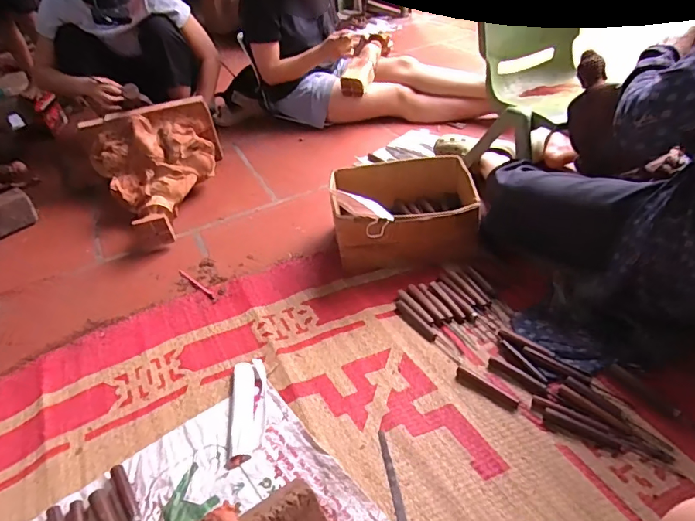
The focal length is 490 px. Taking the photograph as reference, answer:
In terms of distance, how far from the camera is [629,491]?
698 mm

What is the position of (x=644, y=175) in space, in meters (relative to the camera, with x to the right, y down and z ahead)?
(0.582, -0.166, 0.952)

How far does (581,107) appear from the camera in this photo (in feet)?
3.318

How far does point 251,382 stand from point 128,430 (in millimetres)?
233

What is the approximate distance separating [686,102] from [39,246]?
60.75 inches

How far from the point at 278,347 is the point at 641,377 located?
0.667m

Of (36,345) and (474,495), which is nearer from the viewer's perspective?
(474,495)

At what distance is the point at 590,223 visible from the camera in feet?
3.036

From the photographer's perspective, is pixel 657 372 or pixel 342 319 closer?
pixel 657 372

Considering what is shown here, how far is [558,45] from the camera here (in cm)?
125.6

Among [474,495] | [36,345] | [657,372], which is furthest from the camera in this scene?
[36,345]

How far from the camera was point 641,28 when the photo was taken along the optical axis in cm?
112.9

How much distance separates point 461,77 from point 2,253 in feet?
5.218

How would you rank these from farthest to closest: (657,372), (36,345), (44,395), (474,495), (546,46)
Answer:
1. (546,46)
2. (36,345)
3. (44,395)
4. (657,372)
5. (474,495)

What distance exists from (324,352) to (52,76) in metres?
1.483

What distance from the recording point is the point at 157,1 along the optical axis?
1583mm

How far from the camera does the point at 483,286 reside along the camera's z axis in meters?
1.047

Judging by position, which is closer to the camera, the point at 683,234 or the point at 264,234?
the point at 683,234

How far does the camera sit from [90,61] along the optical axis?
5.548ft

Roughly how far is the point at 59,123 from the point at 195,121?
0.911 metres

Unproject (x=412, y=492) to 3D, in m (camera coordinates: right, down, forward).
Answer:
(0.097, 0.351, 0.732)

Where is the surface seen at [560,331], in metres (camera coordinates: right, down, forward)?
(0.410, 0.136, 0.932)

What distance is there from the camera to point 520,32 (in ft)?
3.947
